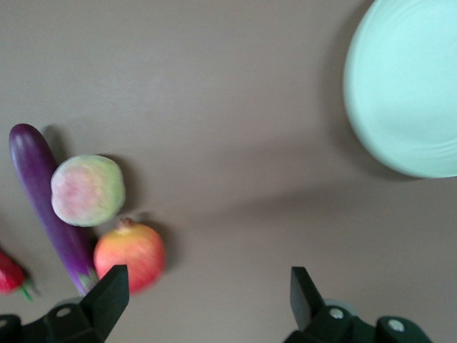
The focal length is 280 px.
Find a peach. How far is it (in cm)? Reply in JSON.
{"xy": [88, 189], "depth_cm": 28.2}
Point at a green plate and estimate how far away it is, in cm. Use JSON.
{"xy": [400, 85], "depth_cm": 30.4}
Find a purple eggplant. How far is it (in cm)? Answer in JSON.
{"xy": [33, 161], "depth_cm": 29.5}
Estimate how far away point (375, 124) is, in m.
0.307
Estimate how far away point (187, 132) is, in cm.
32.8
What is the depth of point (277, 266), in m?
0.360
